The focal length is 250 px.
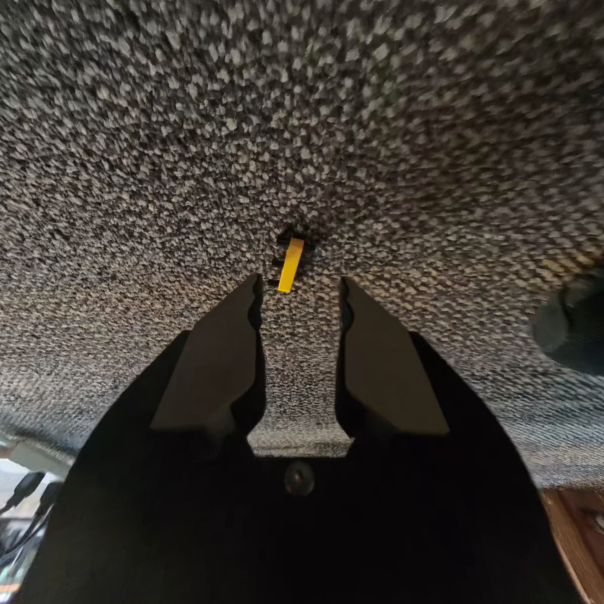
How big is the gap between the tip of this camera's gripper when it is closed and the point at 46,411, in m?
0.434

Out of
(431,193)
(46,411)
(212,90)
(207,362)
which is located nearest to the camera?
(207,362)

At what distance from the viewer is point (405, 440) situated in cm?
6.1

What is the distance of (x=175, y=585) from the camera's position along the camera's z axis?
0.125 ft

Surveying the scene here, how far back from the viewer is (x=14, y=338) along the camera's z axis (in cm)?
22.7

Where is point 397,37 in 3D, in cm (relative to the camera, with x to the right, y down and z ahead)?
(3.5, -9.8, 9.4)

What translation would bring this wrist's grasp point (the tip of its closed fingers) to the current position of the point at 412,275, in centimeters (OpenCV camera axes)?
(7.5, -0.3, 1.9)

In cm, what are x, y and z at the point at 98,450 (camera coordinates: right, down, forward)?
(-4.6, 3.4, 5.8)

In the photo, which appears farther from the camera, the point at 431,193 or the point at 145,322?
the point at 145,322

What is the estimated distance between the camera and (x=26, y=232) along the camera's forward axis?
152 millimetres

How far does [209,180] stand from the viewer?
13.0 centimetres

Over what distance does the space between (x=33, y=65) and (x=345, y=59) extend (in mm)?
123

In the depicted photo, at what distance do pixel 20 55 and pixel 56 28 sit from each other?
0.79 inches

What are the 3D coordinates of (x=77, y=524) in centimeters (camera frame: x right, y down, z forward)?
(-4.1, 4.1, 4.7)

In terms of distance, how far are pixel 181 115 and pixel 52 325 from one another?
21.5 cm

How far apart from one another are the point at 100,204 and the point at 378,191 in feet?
0.497

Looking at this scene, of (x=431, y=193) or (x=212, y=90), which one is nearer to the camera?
(x=212, y=90)

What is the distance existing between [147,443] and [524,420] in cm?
45.2

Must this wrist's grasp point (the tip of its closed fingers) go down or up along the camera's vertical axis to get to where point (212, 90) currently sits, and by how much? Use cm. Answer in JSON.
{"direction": "up", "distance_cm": 7.3}

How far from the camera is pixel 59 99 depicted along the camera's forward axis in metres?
0.107

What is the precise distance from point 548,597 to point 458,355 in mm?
225

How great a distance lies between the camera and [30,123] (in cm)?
11.4

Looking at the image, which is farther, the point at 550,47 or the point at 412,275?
the point at 412,275

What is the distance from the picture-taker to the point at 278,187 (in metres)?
0.132

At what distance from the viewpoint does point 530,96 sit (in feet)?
0.342

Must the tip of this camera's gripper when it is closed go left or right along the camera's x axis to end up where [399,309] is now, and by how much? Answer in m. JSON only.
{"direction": "right", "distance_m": 0.075}

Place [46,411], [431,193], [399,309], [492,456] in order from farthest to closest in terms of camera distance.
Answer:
[46,411]
[399,309]
[431,193]
[492,456]
